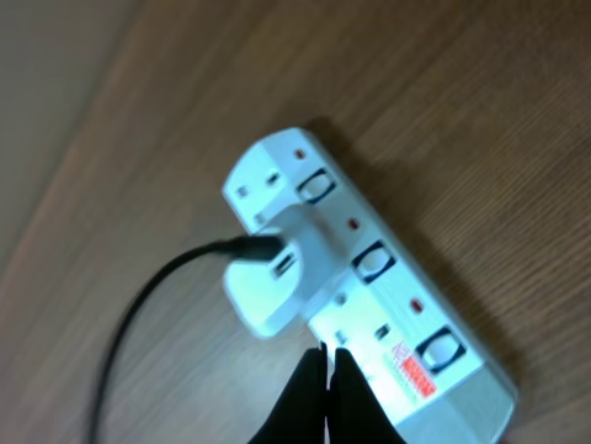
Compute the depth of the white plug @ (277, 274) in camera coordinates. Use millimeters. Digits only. 196
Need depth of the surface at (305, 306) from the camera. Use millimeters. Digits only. 200
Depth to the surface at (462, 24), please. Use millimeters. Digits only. 200
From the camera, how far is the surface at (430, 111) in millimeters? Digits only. 210
